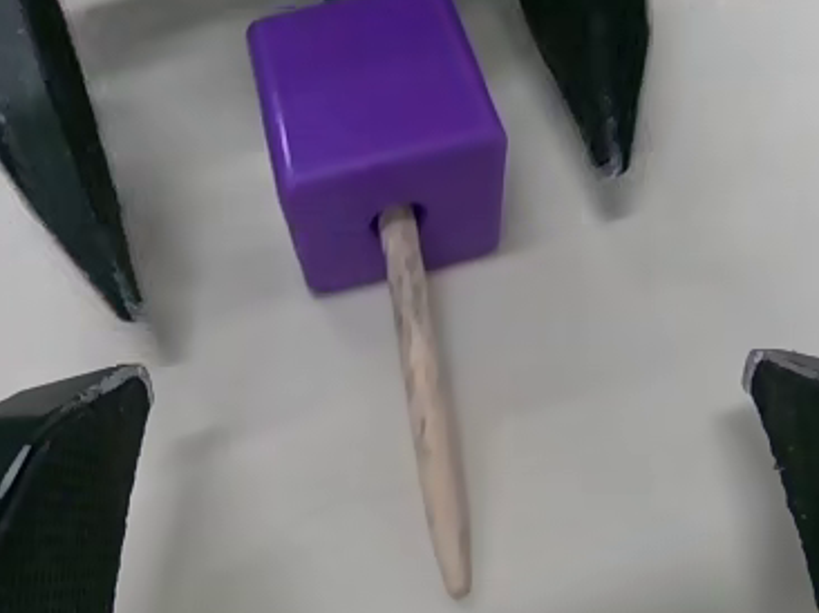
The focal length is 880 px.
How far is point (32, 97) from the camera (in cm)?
10.6
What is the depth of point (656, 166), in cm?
12.9
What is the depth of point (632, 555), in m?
0.105
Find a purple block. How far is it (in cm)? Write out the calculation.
Pixel: (379, 117)
Edges: (273, 160), (492, 108)
Apparent span = sqrt((492 - 273)^2 + (160 - 108)^2) = 225 px
True span: about 2.7 cm
Distance from the camera = focal length * true span / apparent span = 880 * 2.7 / 225 = 10.6 cm
